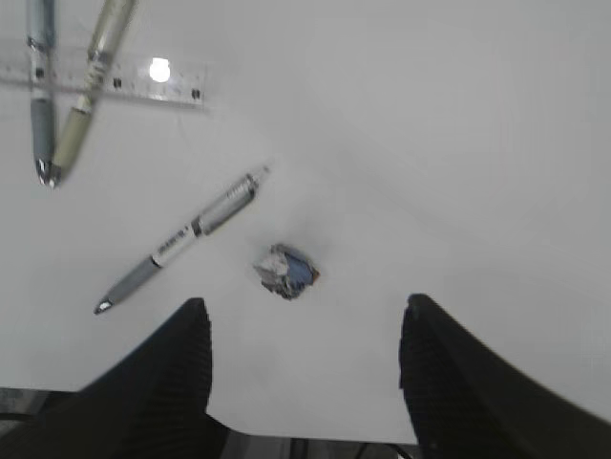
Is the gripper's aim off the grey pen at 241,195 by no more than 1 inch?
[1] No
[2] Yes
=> 1
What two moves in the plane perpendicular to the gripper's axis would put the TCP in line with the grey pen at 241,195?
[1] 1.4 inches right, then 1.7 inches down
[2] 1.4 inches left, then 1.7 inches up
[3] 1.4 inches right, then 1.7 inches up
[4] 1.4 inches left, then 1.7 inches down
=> 4
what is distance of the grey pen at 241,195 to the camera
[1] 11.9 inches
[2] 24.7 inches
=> 1
